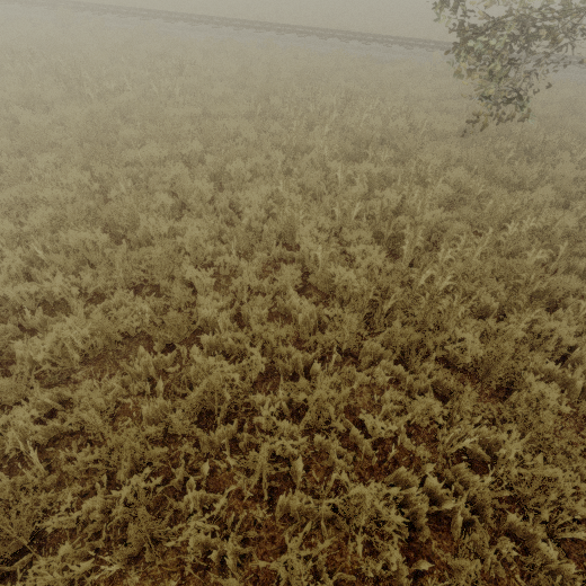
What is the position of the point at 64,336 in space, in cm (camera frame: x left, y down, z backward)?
(255, 48, -412)

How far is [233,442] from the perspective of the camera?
3949 mm

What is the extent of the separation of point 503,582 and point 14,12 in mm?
26922

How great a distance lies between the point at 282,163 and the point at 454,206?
159 inches

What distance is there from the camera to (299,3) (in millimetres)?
30775

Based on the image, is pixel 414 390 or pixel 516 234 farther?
pixel 516 234

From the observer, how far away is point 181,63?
12252 millimetres

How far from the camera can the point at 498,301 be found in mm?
5430

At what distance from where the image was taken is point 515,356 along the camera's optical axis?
14.3ft

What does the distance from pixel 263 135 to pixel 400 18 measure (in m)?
26.1

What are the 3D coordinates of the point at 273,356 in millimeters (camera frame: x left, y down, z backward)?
(236, 772, -4423)

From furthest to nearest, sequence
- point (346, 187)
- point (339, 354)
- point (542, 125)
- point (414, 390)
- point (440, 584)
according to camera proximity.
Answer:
1. point (542, 125)
2. point (346, 187)
3. point (339, 354)
4. point (414, 390)
5. point (440, 584)

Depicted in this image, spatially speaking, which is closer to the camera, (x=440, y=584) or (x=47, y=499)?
(x=440, y=584)

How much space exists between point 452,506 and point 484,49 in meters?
9.39

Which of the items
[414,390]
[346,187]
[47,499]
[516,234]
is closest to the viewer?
[47,499]

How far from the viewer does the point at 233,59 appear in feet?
48.5

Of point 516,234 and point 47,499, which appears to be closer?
point 47,499

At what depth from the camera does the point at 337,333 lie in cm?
470

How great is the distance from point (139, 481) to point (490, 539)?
3287mm

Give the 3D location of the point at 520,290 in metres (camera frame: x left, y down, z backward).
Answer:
(-3.46, -0.05, -5.39)

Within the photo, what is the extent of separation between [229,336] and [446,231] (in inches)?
186

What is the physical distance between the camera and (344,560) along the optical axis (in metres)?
3.25

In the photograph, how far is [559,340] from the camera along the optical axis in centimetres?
500
